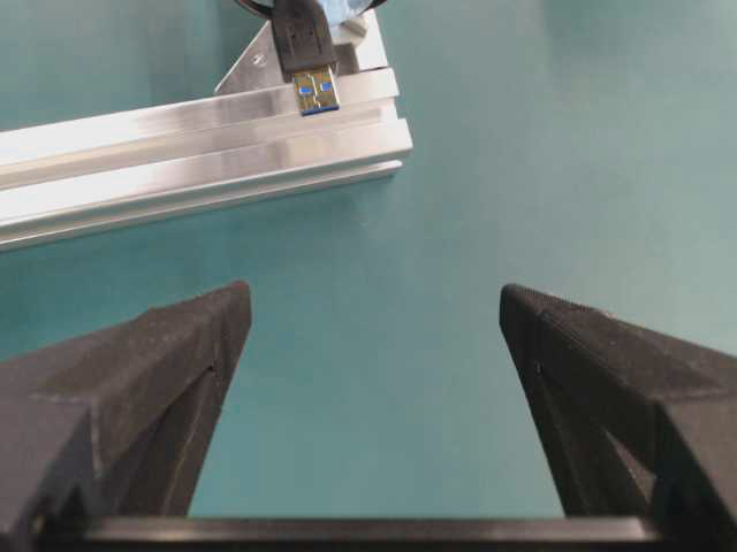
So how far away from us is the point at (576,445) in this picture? 13.1 centimetres
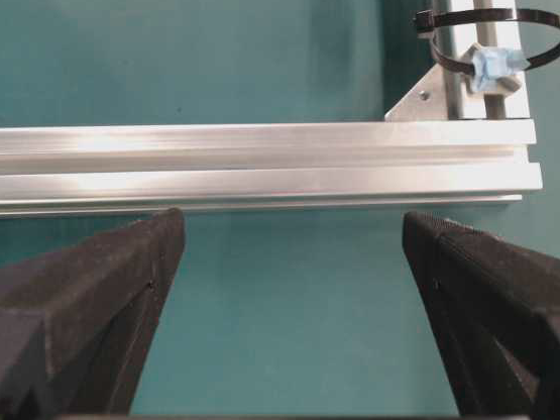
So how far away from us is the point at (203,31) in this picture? 28.8 centimetres
